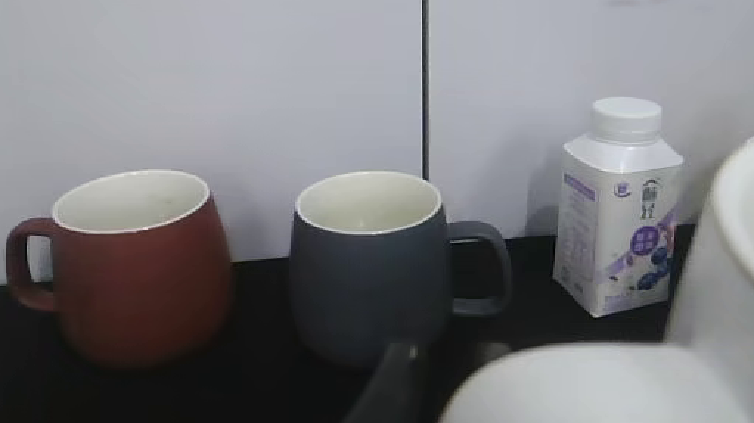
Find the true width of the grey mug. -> 108mm
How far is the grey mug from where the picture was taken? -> 366mm
